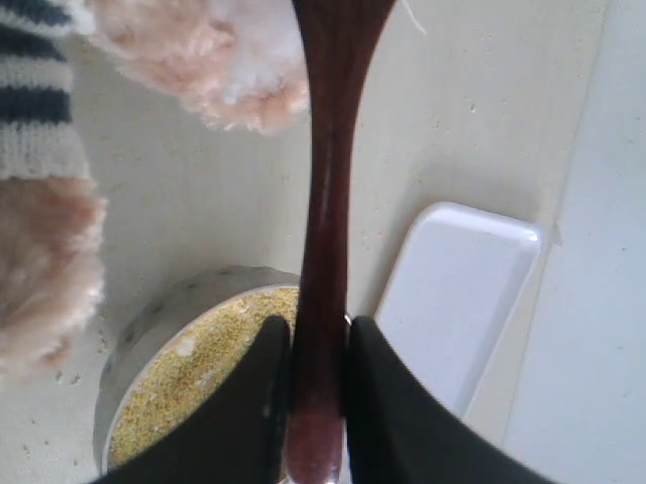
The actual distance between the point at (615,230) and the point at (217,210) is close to 377 mm.
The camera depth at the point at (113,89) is 217 mm.
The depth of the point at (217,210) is 268 mm.
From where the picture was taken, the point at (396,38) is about 303 mm away.
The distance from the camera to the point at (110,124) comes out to 221 mm.
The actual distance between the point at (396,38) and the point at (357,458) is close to 263 mm.
